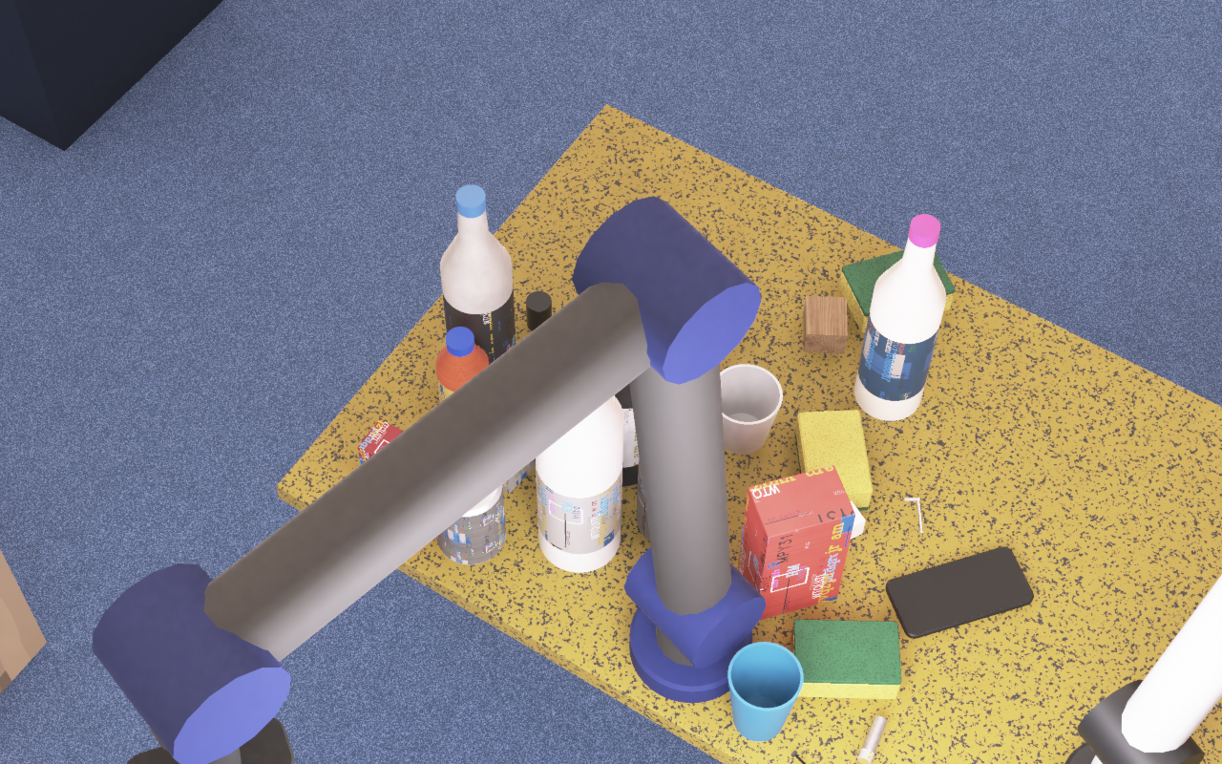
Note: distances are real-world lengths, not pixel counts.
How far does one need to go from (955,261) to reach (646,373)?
71.64 inches

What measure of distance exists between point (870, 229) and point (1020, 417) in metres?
1.10

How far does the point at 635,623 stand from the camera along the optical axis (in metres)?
2.04

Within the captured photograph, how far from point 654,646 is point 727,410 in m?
0.31

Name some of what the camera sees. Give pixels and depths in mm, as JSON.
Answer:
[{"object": "bottle", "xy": [582, 492], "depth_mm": 1970}, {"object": "sponge", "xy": [848, 658], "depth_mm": 2010}]

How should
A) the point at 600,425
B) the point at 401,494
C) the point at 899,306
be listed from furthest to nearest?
the point at 899,306
the point at 600,425
the point at 401,494

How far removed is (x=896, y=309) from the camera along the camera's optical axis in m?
2.06

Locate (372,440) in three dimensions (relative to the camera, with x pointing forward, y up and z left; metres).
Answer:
(1.981, -0.059, 0.237)

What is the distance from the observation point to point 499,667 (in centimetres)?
283.5

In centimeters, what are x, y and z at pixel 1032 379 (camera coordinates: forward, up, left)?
(225.2, 0.3, -47.8)

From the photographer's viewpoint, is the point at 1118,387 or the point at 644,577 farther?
the point at 1118,387

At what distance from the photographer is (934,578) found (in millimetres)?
2099

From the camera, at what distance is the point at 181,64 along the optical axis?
11.403ft

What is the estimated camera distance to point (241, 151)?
3.37 meters

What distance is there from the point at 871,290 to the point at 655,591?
1.717ft

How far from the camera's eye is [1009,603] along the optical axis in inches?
82.01

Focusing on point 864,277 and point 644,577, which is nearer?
point 644,577

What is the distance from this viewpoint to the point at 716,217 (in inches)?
93.63
